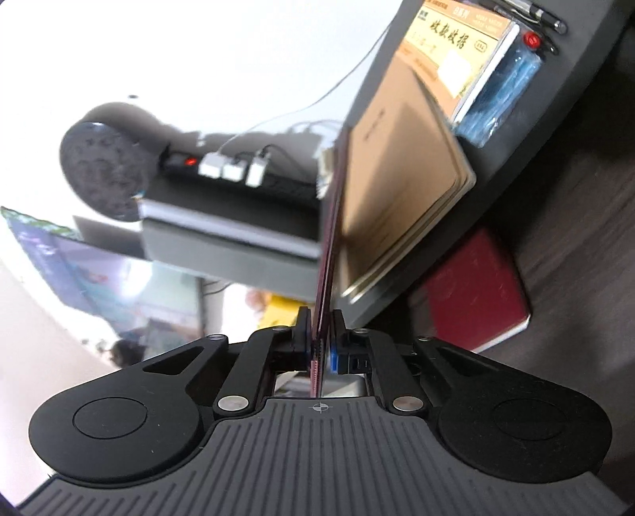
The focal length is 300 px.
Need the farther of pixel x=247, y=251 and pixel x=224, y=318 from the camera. Pixel x=224, y=318.
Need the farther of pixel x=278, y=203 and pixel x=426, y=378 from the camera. Pixel x=278, y=203.
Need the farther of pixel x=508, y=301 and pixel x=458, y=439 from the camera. Pixel x=508, y=301.
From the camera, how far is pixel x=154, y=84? 500 mm.
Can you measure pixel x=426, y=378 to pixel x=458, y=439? 30 mm.
